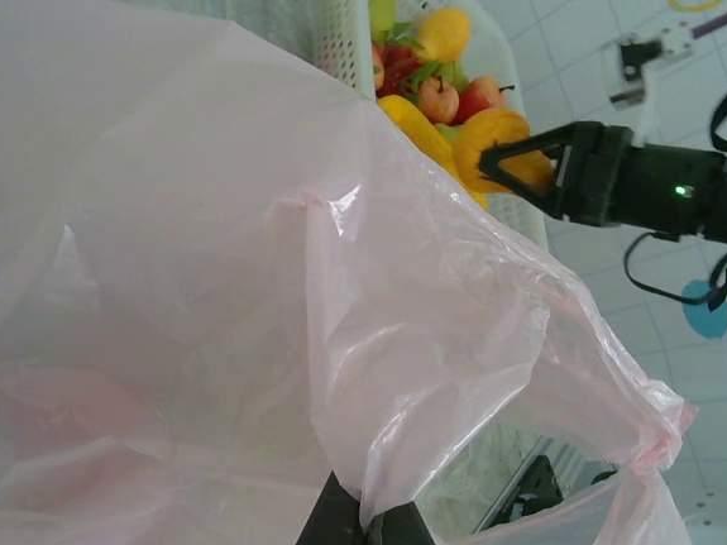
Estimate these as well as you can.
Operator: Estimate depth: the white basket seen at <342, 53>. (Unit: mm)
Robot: About 407 millimetres.
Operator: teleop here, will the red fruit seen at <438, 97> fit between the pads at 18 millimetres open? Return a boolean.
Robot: False
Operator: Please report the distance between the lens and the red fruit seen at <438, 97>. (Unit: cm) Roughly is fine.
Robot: That's 50 centimetres.
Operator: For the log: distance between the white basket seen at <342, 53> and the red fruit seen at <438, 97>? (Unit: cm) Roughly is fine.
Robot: Just about 14 centimetres.
